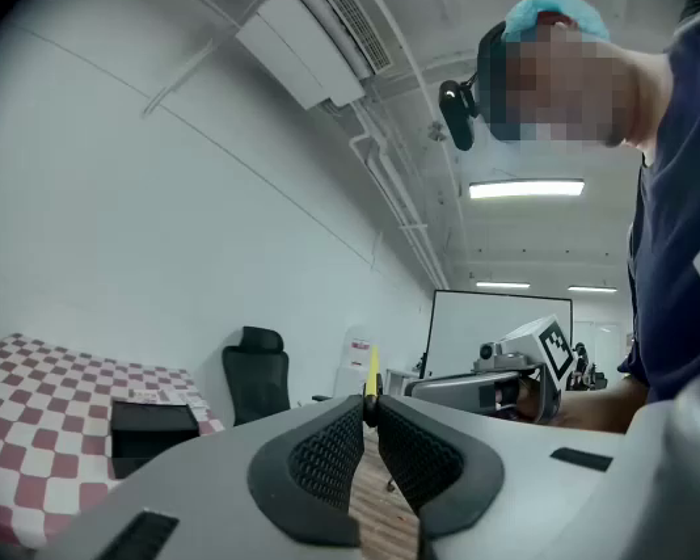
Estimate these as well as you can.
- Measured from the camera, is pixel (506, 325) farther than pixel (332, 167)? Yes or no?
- No
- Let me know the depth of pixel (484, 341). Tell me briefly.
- About 1.31 m from the camera.
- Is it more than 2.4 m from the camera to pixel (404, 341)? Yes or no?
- Yes
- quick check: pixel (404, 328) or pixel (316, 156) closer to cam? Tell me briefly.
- Closer: pixel (316, 156)
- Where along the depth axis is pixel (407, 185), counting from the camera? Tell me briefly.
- Looks like 2.03 m.
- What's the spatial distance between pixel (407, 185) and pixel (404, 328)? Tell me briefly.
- 2.38 m or so.
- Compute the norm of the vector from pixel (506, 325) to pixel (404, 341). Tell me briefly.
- About 2.27 m.
